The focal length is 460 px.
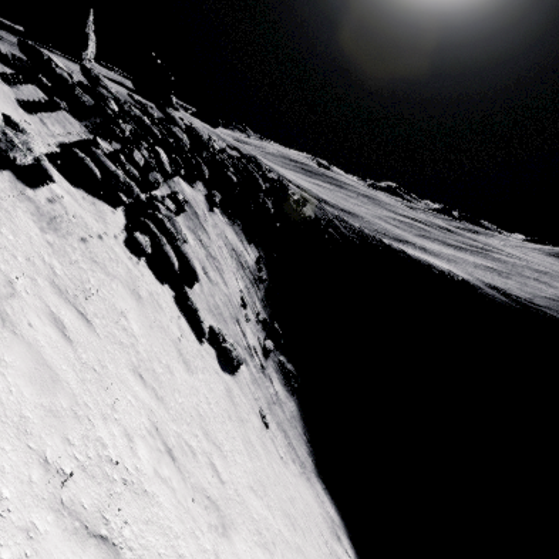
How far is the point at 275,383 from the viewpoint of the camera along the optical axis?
20545 mm

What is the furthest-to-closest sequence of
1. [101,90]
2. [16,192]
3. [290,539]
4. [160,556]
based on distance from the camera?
[101,90] → [290,539] → [16,192] → [160,556]

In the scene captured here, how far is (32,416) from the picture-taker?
17.7 ft

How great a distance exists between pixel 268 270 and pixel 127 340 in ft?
60.2

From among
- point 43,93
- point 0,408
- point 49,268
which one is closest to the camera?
point 0,408

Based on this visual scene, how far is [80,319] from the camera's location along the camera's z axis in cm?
817

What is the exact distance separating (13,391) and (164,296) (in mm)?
8179

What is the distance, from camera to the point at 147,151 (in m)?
20.3

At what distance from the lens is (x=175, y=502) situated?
7636 mm

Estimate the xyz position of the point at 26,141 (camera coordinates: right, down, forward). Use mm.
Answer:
(-5442, -2949, 9508)

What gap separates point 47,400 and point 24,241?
3400mm

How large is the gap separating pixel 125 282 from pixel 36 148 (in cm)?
358

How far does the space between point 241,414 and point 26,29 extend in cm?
5827

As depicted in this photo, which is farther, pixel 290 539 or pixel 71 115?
pixel 71 115

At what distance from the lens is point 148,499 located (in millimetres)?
6805

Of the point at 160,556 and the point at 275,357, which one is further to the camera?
the point at 275,357

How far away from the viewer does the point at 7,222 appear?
7.71 metres

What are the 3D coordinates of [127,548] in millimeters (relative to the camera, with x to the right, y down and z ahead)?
(-1938, 3392, 5670)

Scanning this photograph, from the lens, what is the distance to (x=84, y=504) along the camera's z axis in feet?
17.7

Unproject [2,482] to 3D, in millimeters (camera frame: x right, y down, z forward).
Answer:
(-2731, 1994, 4352)

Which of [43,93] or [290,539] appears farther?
[43,93]

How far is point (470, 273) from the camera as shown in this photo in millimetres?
68238

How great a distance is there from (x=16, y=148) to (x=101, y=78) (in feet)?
42.6
